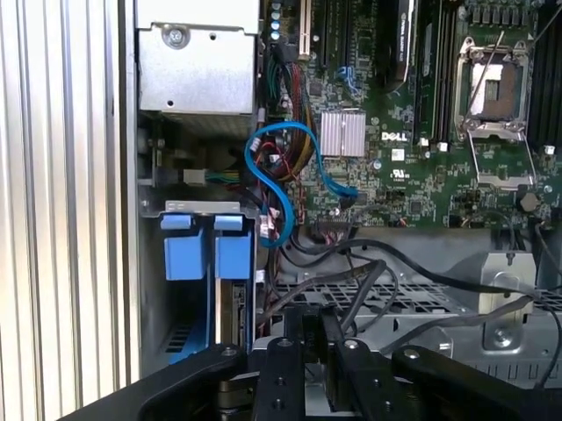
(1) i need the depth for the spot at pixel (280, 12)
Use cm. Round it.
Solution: Approx. 32cm.
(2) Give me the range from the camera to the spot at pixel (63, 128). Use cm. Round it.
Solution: Approx. 33cm.
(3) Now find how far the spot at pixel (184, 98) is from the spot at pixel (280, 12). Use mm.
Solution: Approx. 192mm.
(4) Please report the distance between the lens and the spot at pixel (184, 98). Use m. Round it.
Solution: Approx. 0.19m.
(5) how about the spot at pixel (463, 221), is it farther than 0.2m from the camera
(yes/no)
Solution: Yes.
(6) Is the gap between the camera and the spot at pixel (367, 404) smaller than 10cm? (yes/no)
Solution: Yes.
